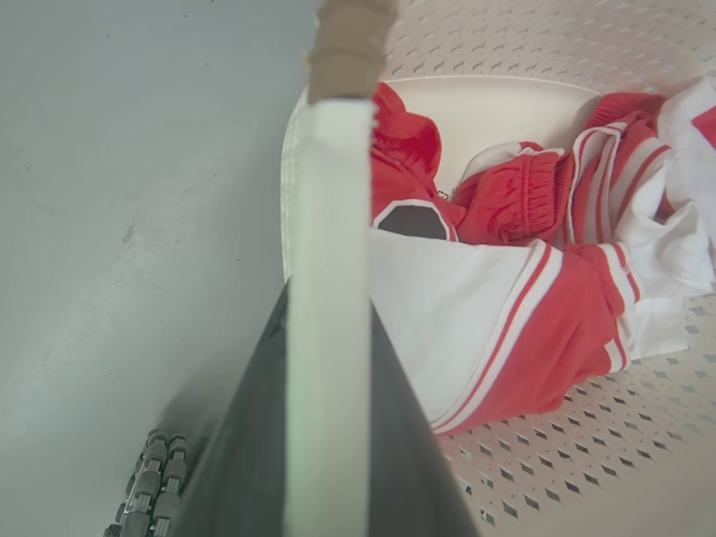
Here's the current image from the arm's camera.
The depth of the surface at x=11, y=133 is thirty-five centimetres.
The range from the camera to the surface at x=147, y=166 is thirty-nine centimetres.
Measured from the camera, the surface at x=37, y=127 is thirty-five centimetres away.
